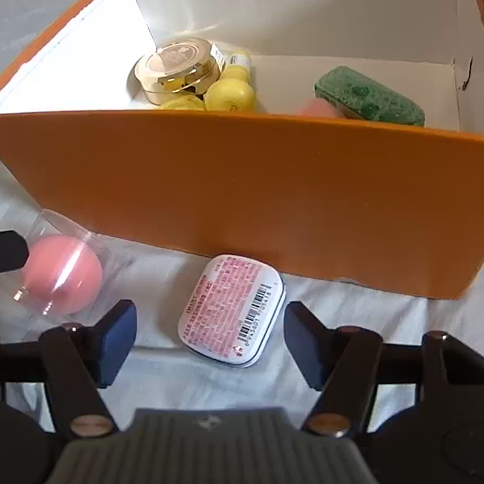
### Which of these is closer to the viewer: the orange box or the pink sponge?
A. the orange box B. the pink sponge
A.

### i need the depth for the yellow bottle
A. 29 cm B. 57 cm
A.

### I need the length of the pink label.
A. 2 cm B. 5 cm C. 3 cm
B.

### Tell me the distance from the viewpoint to the green case.
A. 72 cm B. 23 cm C. 41 cm
B.

### Camera-to-gold round compact range?
A. 5 cm B. 10 cm C. 34 cm D. 18 cm
C.

